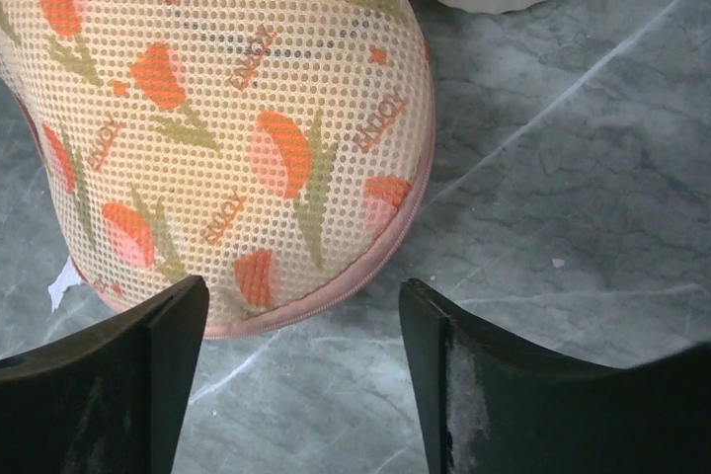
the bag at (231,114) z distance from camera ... 148 millimeters
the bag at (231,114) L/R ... left
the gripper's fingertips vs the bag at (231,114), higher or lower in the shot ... lower
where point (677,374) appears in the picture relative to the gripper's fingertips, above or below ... below
